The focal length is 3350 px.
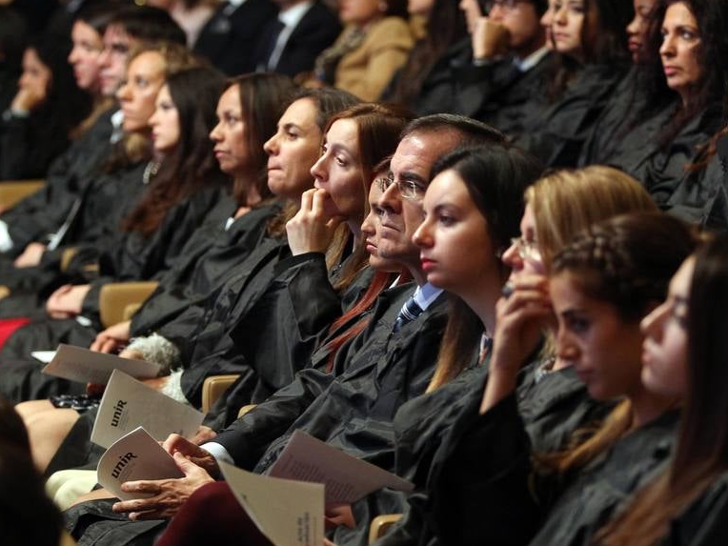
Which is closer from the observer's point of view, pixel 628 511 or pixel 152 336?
pixel 628 511

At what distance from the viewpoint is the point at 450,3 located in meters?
12.0

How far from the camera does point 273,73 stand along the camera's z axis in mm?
9082

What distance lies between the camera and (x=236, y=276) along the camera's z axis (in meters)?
8.23

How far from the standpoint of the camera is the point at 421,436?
17.1ft

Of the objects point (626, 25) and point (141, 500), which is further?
point (626, 25)

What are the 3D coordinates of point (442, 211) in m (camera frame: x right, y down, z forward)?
(0.13, -0.10, 5.39)

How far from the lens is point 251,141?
892 cm

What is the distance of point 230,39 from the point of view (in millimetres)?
14289

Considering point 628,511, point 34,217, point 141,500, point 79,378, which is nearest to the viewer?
point 628,511

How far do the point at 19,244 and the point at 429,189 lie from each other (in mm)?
6779

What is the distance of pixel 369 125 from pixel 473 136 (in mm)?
806

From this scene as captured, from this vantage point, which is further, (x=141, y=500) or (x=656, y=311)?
(x=141, y=500)

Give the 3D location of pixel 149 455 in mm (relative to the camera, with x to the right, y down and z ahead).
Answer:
(-388, 331, 6065)

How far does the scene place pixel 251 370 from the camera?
741cm

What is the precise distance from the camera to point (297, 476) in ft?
17.2

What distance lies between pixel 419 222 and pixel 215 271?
2.94 metres

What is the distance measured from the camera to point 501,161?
5417 mm

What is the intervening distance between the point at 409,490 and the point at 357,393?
1.05 metres

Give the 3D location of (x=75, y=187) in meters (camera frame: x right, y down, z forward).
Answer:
(-1.06, -0.32, 12.35)

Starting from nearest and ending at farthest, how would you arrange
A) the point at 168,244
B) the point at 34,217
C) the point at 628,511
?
the point at 628,511 < the point at 168,244 < the point at 34,217

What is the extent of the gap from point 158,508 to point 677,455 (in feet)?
6.93

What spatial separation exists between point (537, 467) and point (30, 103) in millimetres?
9688
